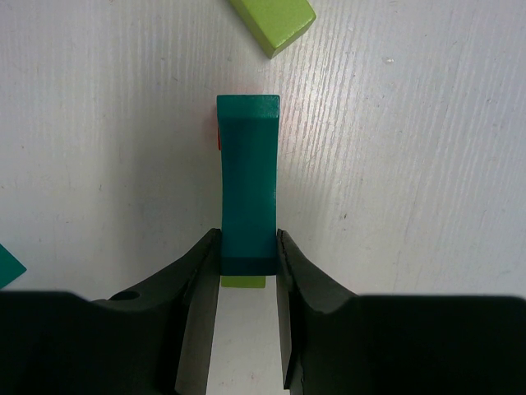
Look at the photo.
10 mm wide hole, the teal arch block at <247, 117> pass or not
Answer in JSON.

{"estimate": false}

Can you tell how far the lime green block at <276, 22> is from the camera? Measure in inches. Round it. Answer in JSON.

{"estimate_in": 6}

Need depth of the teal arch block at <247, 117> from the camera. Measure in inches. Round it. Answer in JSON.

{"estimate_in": 5}

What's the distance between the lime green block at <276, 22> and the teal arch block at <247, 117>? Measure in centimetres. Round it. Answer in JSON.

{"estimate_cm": 5}

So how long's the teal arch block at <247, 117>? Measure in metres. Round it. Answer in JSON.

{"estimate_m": 0.08}

